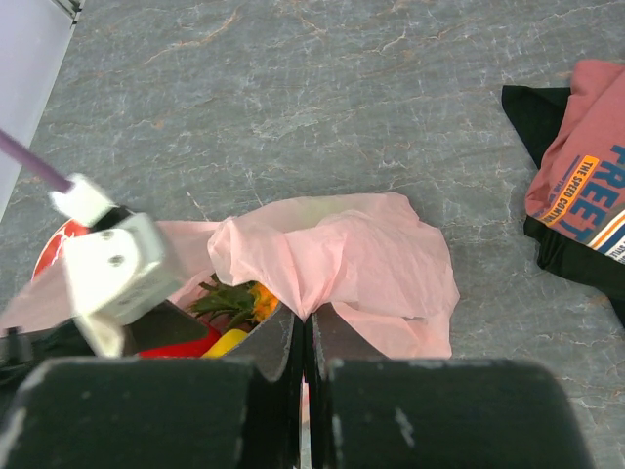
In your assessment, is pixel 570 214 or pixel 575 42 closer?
pixel 570 214

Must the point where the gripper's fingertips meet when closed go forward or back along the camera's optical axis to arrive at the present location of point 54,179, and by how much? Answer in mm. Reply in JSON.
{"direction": "forward", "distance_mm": 27}

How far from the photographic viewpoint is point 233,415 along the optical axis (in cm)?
3.2

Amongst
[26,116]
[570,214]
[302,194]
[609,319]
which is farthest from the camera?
[26,116]

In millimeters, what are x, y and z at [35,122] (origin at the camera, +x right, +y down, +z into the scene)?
(-501, -206, 688)

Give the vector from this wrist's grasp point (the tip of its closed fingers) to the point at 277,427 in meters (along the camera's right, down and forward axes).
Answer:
(-0.003, 0.007, -0.094)

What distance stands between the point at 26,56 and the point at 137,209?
43.8cm

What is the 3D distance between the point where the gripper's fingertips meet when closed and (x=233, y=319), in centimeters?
29.7

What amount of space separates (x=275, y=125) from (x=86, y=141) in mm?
340

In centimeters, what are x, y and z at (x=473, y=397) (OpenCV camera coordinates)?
(1.4, 1.4, 3.2)

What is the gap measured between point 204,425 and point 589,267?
447 millimetres

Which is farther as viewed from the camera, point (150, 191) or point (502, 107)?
point (150, 191)

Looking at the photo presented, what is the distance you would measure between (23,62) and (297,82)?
22.08 inches

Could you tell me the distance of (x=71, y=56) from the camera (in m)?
0.70

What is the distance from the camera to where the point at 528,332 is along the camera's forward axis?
1.299ft

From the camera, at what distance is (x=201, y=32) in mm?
625

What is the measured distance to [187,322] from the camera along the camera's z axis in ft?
1.05

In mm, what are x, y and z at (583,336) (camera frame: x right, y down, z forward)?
(276, 102, 382)

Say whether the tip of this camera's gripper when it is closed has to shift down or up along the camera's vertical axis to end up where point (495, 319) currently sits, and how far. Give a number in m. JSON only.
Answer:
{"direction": "down", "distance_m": 0.070}

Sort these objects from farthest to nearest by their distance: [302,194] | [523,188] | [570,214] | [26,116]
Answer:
[26,116], [302,194], [523,188], [570,214]

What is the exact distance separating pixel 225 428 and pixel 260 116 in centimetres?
55.8

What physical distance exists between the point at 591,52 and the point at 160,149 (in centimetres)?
58.8

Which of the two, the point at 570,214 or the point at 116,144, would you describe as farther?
the point at 116,144

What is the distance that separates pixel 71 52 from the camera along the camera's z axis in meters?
0.70

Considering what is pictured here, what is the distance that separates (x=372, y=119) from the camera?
504 millimetres

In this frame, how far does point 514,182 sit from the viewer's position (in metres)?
0.44

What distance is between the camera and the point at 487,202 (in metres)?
0.44
